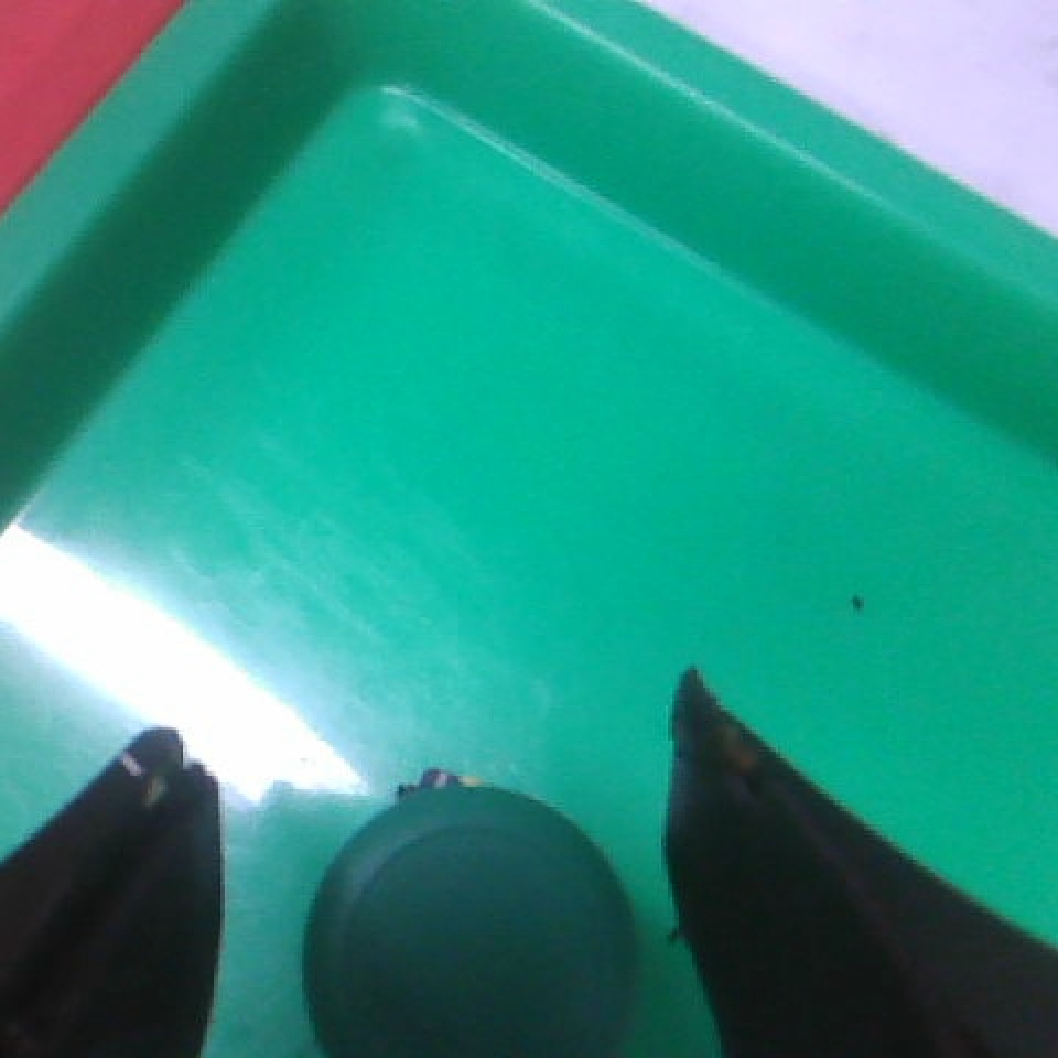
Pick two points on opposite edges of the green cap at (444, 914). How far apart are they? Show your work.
Actual size ≈ 3.8 cm
Endpoints: (309, 914), (633, 914)
Apparent size = 633 - 309 = 324 px
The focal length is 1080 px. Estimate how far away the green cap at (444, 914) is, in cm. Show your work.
Depth = focal length · actual size / apparent size = 1080 · 3.8 / 324 = 12.7 cm
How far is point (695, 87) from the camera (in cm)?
21.2
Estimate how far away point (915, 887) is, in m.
0.079
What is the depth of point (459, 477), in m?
0.220
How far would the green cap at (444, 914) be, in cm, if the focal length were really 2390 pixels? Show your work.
Depth = focal length · actual size / apparent size = 2390 · 3.8 / 324 = 28.0 cm
